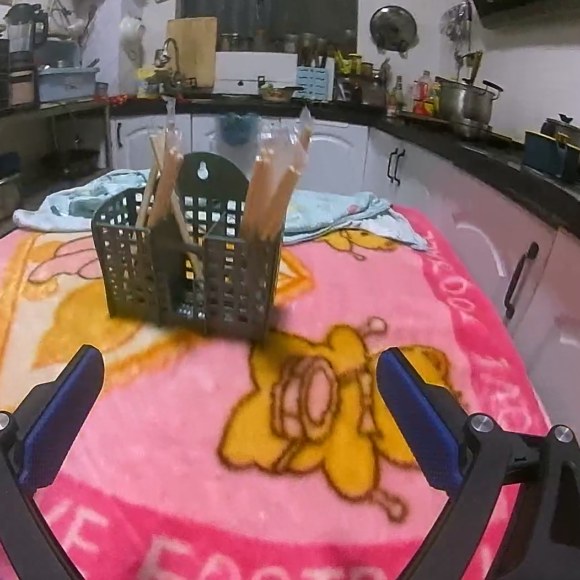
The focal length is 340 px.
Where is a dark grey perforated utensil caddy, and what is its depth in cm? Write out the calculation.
Pixel: (146, 269)
Endpoints: (173, 325), (199, 152)
Span in the image = sqrt((199 - 173)^2 + (325 - 152)^2) = 175 px
Actual span: about 17.4 cm
Depth = focal length * actual span / span in the image = 340 * 17.4 / 175 = 33.8 cm
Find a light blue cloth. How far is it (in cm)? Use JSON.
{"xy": [315, 215], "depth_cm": 56.6}
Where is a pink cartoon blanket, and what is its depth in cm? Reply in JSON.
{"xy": [259, 471], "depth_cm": 19.7}
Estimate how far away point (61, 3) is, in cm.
126.8
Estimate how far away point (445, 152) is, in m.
0.642
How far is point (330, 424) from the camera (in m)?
0.233
